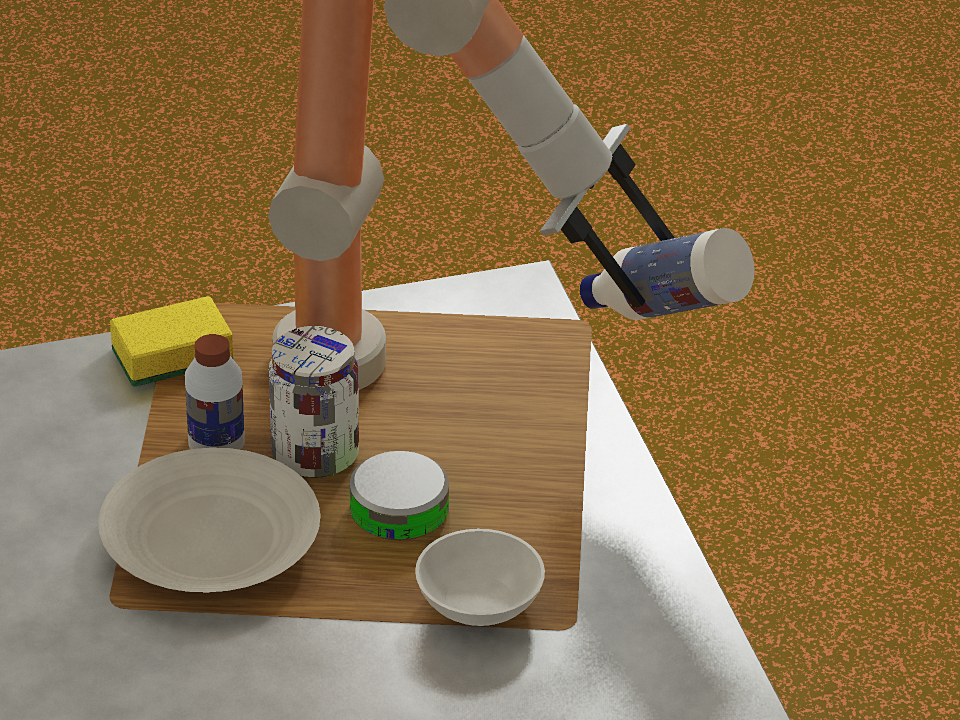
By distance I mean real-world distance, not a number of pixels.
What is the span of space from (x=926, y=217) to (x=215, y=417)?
1.607 m

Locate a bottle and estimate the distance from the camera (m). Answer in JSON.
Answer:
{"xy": [677, 275], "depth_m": 2.736}

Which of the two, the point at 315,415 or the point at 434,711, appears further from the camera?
the point at 315,415

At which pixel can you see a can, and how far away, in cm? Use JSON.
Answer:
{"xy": [399, 495], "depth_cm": 276.5}

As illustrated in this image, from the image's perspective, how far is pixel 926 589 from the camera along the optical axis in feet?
11.914

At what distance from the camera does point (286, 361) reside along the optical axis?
2.777m

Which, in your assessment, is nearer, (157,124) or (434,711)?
(434,711)

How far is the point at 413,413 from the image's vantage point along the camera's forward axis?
9.543 feet

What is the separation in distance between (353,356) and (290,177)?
168 millimetres

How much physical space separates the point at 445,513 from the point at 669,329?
1.256 m

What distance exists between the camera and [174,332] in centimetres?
294.1

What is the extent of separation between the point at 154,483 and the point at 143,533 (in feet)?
0.184

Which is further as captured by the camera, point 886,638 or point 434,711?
point 886,638

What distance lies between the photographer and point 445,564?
272.6 cm

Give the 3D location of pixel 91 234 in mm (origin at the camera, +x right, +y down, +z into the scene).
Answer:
(-494, -159, 4141)

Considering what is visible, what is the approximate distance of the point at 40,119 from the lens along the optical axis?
171.11 inches

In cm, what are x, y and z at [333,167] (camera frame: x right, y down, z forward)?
(-12.6, -16.5, 279.4)

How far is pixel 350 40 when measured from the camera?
2.714 metres

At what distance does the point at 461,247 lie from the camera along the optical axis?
4.131 meters
